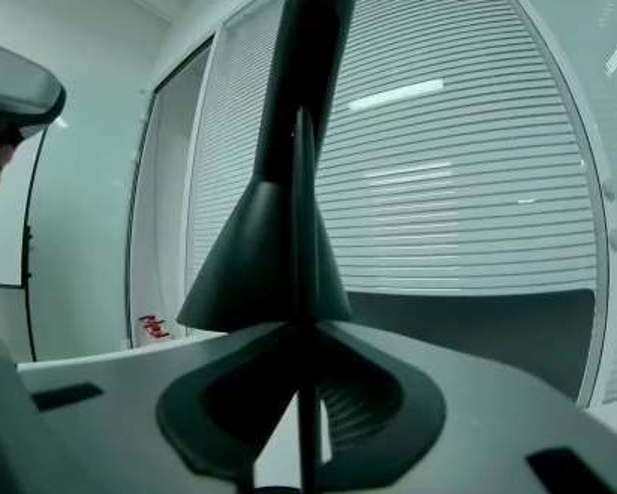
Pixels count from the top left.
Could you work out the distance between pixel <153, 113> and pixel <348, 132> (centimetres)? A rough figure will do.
172 cm

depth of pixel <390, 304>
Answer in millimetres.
458 mm

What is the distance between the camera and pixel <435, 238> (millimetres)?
415 mm

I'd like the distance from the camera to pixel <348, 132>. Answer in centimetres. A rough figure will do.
51 cm

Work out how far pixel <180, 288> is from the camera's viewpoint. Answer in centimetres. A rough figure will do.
85 cm

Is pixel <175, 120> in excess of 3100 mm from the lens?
nope

